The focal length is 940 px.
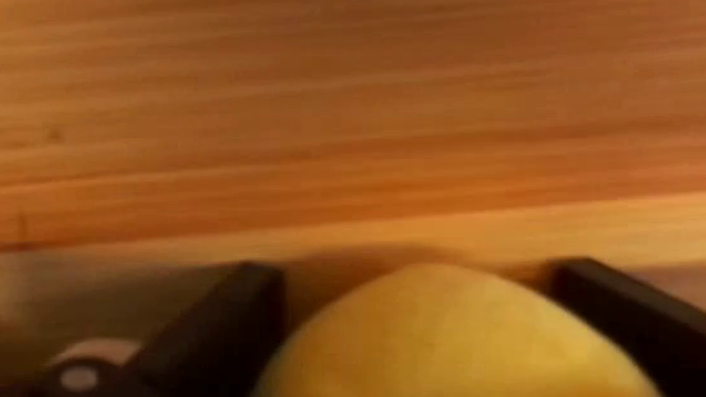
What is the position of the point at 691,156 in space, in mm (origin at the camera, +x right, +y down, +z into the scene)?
(47, -6, 137)

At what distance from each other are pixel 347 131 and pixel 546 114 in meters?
0.027

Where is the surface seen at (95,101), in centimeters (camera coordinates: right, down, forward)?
(-3.5, -1.3, 12.3)

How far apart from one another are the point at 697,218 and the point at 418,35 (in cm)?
5.3

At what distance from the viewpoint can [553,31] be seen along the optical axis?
124mm

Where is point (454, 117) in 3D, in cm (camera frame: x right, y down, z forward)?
(1.4, -1.1, 13.0)

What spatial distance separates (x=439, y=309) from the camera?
127 mm

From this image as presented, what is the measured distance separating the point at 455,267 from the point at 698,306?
0.146 feet

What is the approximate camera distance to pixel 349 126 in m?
0.129

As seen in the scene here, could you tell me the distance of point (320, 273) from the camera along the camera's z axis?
0.143 meters

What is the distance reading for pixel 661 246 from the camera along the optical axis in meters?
0.145

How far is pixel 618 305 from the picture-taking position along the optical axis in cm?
14.3

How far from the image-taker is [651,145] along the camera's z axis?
135 mm

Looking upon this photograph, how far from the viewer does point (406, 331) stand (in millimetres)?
125

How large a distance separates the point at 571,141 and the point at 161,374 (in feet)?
0.210

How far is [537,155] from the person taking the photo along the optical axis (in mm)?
134

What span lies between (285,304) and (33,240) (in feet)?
0.129
